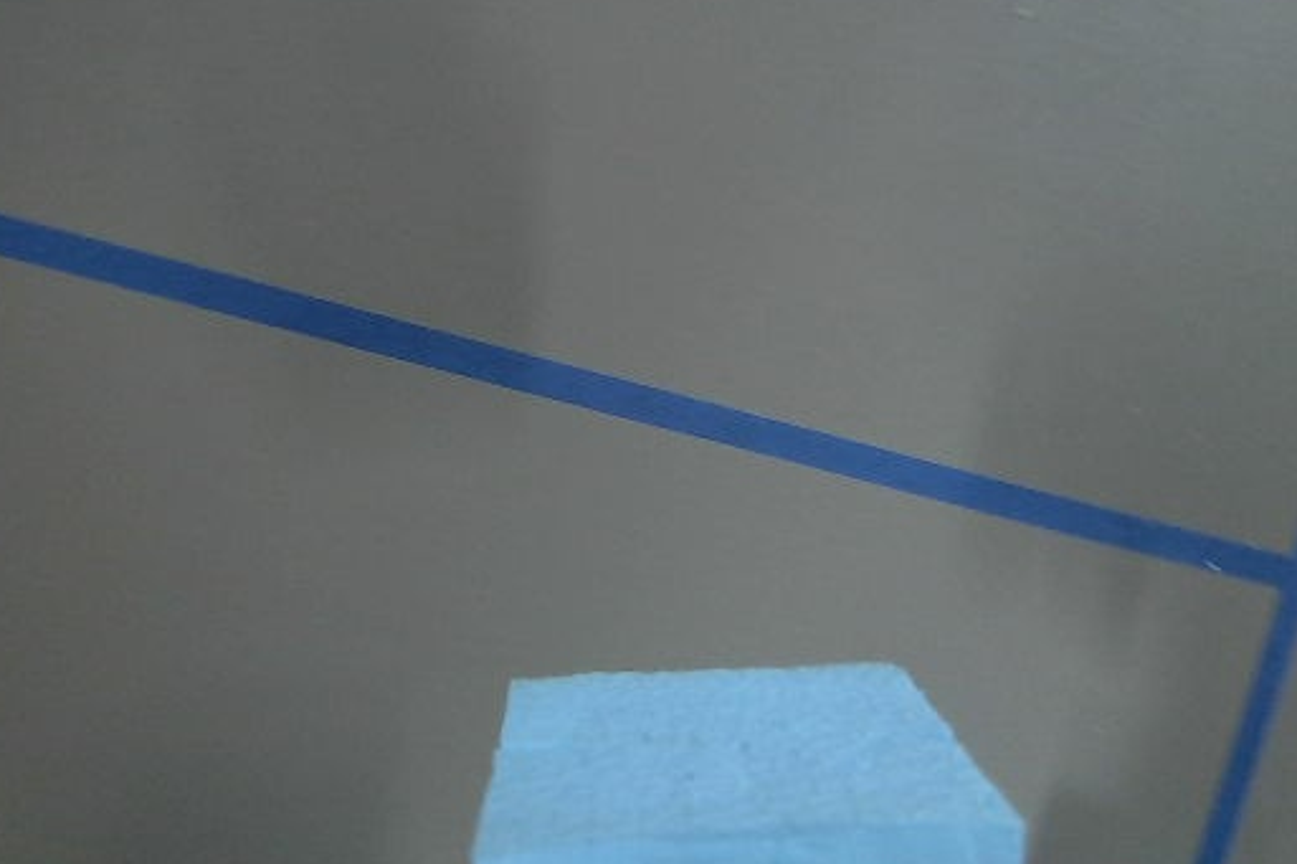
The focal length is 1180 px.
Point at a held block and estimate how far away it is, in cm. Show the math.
Position in the image: (746, 824)
Endpoints: (480, 819), (1022, 819)
Span in the image = 1022 − 480 = 542 px
Real span ≈ 4.5 cm
Depth = focal length × real span ÷ span in the image = 1180 × 4.5 ÷ 542 = 9.8 cm
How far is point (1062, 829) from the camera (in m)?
0.34
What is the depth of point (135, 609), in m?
0.30
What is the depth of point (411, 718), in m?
0.31
